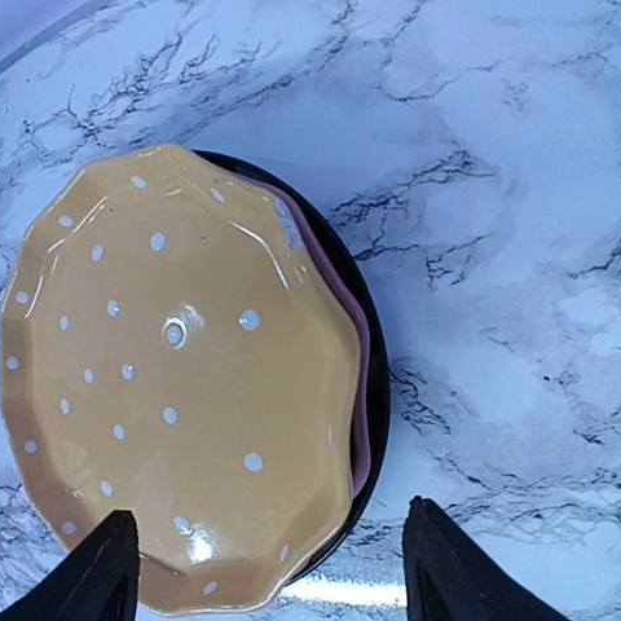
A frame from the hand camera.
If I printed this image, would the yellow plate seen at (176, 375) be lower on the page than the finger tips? No.
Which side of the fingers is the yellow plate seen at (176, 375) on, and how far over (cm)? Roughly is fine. Something like 4 centimeters to the left.
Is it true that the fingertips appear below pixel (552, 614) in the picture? No.
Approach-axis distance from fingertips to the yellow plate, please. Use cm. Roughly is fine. About 8 centimeters.
